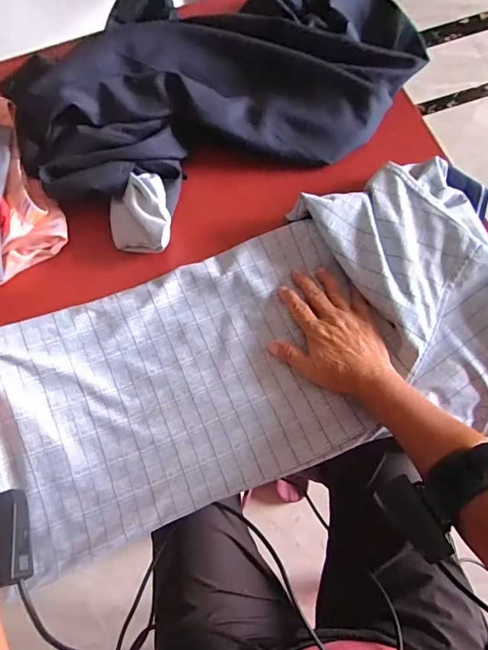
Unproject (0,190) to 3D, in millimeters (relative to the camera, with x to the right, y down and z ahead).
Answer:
(-288, -156, 502)

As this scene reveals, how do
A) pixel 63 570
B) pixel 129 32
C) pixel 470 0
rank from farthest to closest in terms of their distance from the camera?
pixel 470 0 → pixel 129 32 → pixel 63 570

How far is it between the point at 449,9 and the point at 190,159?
1.378m

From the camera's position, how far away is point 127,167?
0.504m

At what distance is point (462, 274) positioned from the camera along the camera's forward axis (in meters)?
0.461

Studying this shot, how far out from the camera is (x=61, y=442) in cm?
42.2

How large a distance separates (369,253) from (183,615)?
44.7 centimetres

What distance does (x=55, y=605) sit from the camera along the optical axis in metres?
0.847

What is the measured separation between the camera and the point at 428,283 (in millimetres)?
458

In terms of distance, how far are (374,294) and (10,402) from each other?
40.5 centimetres

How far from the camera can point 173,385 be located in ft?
1.484

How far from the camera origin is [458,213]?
19.25 inches

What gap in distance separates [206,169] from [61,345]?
0.299 meters

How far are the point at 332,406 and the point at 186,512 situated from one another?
18.9 centimetres

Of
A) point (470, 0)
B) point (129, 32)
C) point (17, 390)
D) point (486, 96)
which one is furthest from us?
point (470, 0)

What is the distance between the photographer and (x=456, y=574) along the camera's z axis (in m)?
0.428

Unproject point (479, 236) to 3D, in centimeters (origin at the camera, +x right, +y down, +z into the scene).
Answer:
(26.6, -9.6, 47.6)

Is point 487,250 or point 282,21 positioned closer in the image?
point 487,250

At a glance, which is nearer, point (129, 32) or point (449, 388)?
point (449, 388)

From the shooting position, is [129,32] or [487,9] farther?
[487,9]

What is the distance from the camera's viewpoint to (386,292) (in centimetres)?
44.2

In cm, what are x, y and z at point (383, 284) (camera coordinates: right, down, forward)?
(14.9, -4.0, 44.5)

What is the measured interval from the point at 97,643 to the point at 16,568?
2.412 feet
